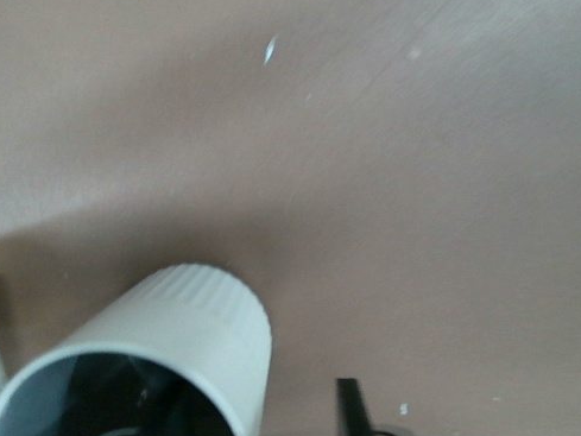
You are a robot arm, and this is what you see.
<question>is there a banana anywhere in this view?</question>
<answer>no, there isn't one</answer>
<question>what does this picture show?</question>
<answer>it shows a white cylindrical object with a dark opening and a small black piece at the bottom, against a plain brownish surface.</answer>
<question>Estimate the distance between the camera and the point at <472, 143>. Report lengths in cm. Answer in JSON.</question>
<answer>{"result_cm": 20.7}</answer>
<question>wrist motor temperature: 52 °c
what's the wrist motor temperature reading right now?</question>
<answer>the wrist motor is reading 52 °c.</answer>
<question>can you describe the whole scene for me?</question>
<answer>a plain brownish surface fills most of the view, with a few small pale specks or marks on it. at the lower left there's a white, rounded, tube-like object with ridges along its far edge and a dark opening facing the camera. a small black piece pokes in at the bottom edge.</answer>
